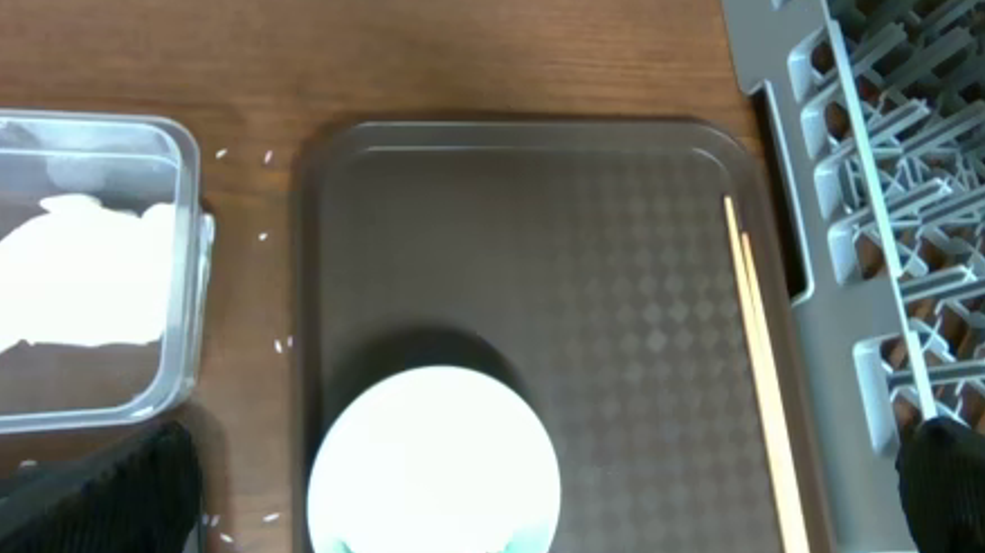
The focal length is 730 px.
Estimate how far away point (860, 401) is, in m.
0.415
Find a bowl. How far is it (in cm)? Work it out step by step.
Position in the image: (430, 484)
Edges: (309, 484), (561, 484)
Apparent size = 561 - 309 = 252 px
Actual size: about 12.1 cm
Depth = focal length * actual size / apparent size = 730 * 12.1 / 252 = 35.1 cm
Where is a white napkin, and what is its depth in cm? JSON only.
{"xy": [12, 266], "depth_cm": 35.0}
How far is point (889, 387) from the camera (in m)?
0.407
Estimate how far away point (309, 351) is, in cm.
39.9
